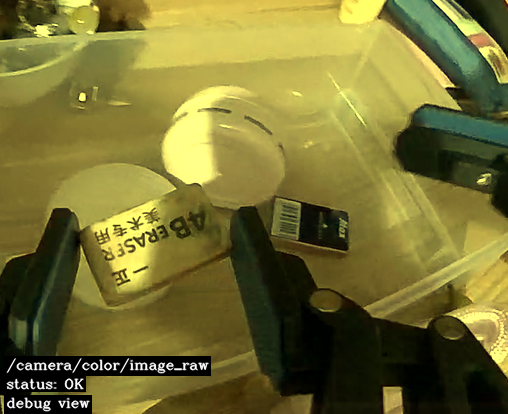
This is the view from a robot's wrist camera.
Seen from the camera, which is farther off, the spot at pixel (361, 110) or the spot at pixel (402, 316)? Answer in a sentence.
Of the spot at pixel (361, 110) and the spot at pixel (402, 316), the more remote from the camera is the spot at pixel (361, 110).

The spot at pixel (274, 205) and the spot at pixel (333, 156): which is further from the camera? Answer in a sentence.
Comparing the spot at pixel (333, 156) and the spot at pixel (274, 205), the more distant object is the spot at pixel (333, 156).

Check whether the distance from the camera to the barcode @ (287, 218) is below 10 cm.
No

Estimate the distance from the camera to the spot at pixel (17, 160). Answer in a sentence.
The camera is separated from the spot at pixel (17, 160) by 21.2 cm.

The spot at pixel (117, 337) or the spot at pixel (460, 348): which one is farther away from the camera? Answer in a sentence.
Between the spot at pixel (117, 337) and the spot at pixel (460, 348), the greater distance from the camera belongs to the spot at pixel (117, 337).

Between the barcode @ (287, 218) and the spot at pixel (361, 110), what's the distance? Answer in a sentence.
The barcode @ (287, 218) and the spot at pixel (361, 110) are 10.9 cm apart.

